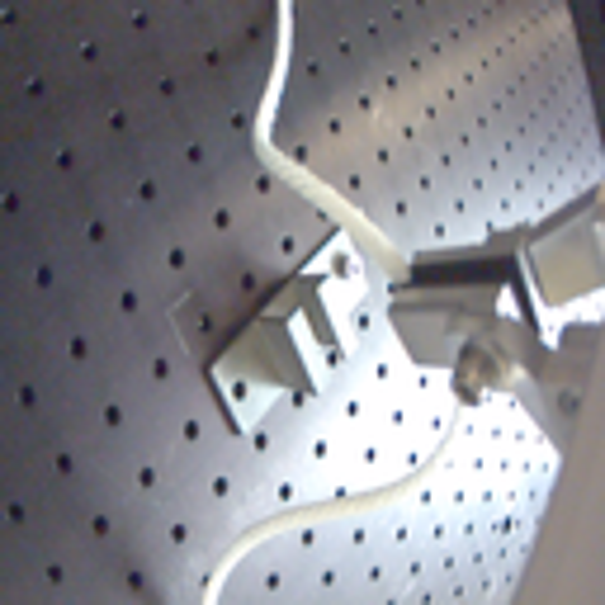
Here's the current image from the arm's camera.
(1) Can you tell if the spot at pixel (x=35, y=437) is closer to the camera than the spot at pixel (x=290, y=536)?
Solution: Yes.
(2) Which of the two, the spot at pixel (x=314, y=423) or the spot at pixel (x=148, y=35), is further from the camera?
Solution: The spot at pixel (x=314, y=423).
(3) What's the range from the camera to the spot at pixel (x=54, y=267) (mm)?
Solution: 173 mm.
(4) Tell me: the spot at pixel (x=267, y=323) or the spot at pixel (x=465, y=451), which is nearer the camera?
Solution: The spot at pixel (x=267, y=323).
